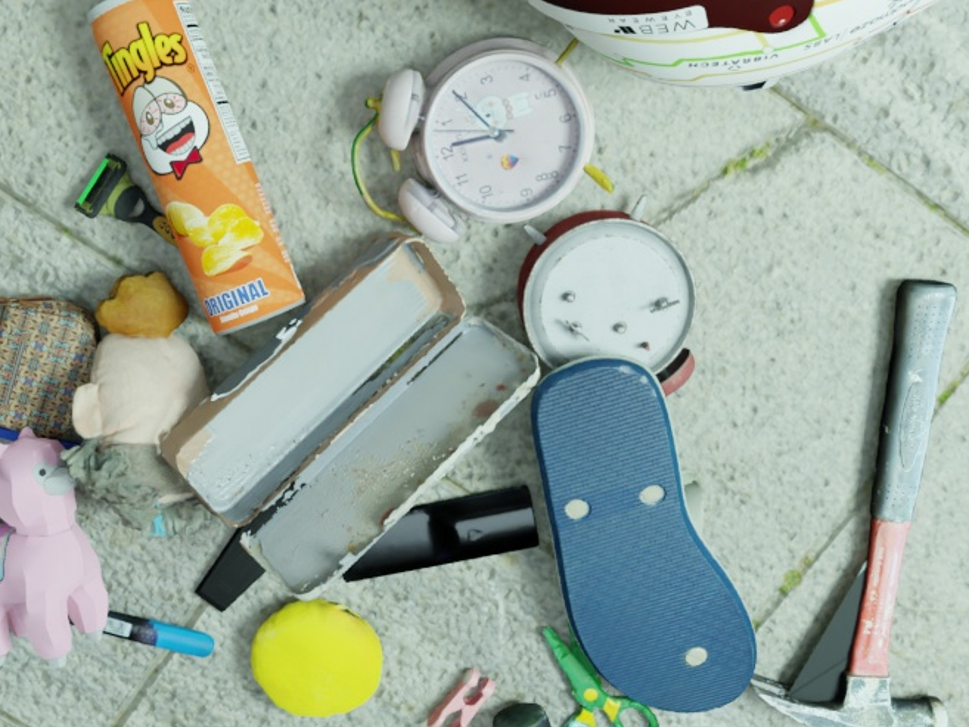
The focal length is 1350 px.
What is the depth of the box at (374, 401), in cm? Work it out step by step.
Edges: (198, 596), (484, 319)
Physical size across the line of sight ≈ 24.8 cm
Apparent size = √((484 - 198)² + (596 - 319)²) = 398 px
Distance from the camera = focal length × physical size / apparent size = 1350 × 24.8 / 398 = 84.1 cm
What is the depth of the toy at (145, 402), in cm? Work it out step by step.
Edges: (161, 272), (124, 521)
Physical size across the line of sight ≈ 16.4 cm
Apparent size = √((161 - 124)² + (521 - 272)²) = 252 px
Distance from the camera = focal length × physical size / apparent size = 1350 × 16.4 / 252 = 87.9 cm
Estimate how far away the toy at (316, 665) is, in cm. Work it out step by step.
Edges: (250, 658), (383, 658)
Physical size across the line of sight ≈ 9.4 cm
Apparent size = 383 - 250 = 133 px
Distance from the camera = focal length × physical size / apparent size = 1350 × 9.4 / 133 = 95.4 cm
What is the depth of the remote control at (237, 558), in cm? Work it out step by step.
Edges: (300, 484), (214, 609)
Physical size across the line of sight ≈ 10.6 cm
Apparent size = √((300 - 214)² + (609 - 484)²) = 152 px
Distance from the camera = focal length × physical size / apparent size = 1350 × 10.6 / 152 = 94.1 cm
